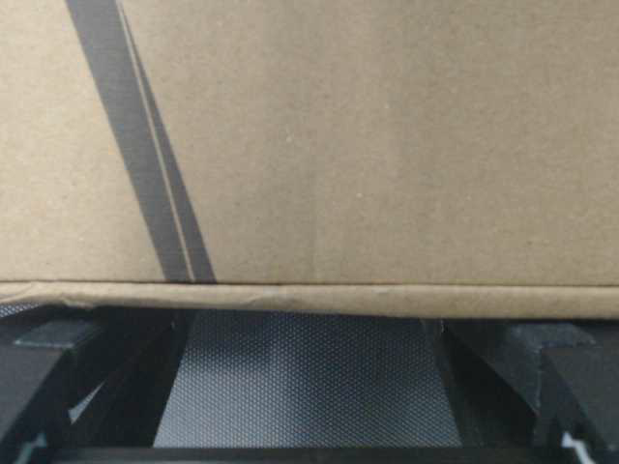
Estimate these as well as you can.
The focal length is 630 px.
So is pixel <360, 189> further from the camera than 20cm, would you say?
no
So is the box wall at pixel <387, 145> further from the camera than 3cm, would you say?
yes
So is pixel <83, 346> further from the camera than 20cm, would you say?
no
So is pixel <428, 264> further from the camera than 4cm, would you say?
yes
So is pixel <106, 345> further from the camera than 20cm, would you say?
no
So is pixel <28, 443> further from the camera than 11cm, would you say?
no
